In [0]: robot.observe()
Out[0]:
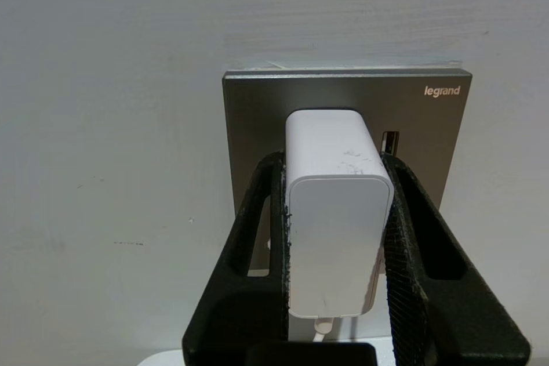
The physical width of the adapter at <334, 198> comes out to 29 mm.
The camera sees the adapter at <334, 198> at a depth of 105 mm.
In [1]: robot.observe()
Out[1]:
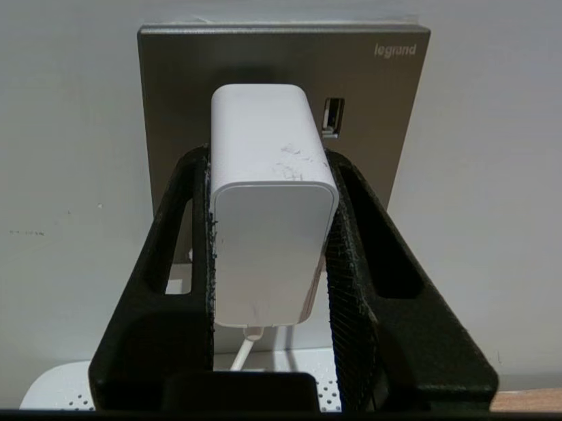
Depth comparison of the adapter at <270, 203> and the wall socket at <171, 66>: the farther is the wall socket.
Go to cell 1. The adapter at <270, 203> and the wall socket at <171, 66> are 56 mm apart.
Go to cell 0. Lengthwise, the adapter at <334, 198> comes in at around 73 mm.
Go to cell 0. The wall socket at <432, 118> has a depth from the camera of 142 mm.
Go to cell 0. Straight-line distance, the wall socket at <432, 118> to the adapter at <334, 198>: 63 mm.
